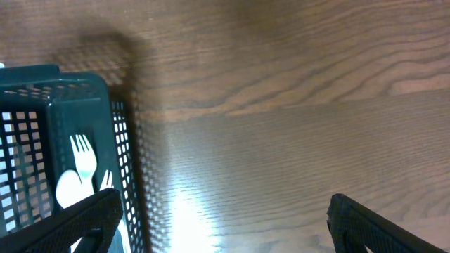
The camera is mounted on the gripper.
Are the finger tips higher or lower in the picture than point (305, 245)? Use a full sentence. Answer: The finger tips are higher in the picture.
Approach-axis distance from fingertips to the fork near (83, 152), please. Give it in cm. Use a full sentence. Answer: The approach depth from the fingertips to the fork near (83, 152) is about 17.2 centimetres.
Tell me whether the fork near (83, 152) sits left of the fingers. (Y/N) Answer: Y
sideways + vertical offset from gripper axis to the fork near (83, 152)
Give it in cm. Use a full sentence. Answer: Aligning the claw with the fork near (83, 152) in the gripper frame takes 17.7 centimetres to the left and 7.7 centimetres down.
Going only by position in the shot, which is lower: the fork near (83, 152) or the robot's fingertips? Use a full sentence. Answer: The robot's fingertips are lower in the shot.
